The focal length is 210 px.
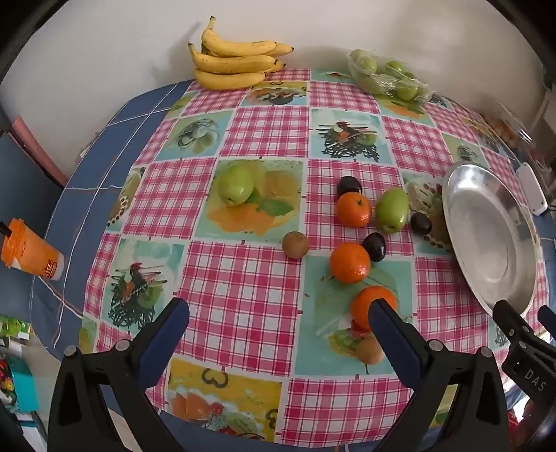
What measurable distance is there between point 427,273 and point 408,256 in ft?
0.10

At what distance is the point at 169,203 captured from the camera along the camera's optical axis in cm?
24.8

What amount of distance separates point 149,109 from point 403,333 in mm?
593

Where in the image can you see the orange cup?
(31,252)

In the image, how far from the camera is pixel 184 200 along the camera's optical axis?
0.25 m

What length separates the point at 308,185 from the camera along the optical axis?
23.8cm

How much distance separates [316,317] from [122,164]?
15.79 inches

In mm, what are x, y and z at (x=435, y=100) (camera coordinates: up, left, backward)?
(331, -377, -320)

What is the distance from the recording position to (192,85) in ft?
1.30

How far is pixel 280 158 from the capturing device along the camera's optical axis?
10.19 inches

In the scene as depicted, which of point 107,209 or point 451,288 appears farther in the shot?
point 107,209

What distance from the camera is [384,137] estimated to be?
26.4 cm

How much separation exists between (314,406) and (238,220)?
201mm

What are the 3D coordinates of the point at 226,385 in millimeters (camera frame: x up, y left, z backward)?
(-133, 47, -158)

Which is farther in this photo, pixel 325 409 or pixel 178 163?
pixel 178 163

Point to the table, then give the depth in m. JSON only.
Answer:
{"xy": [243, 278], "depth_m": 0.201}

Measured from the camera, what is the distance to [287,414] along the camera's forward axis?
141mm

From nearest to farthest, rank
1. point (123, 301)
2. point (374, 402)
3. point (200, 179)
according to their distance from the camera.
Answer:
point (374, 402), point (123, 301), point (200, 179)

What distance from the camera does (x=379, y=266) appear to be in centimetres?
19.3
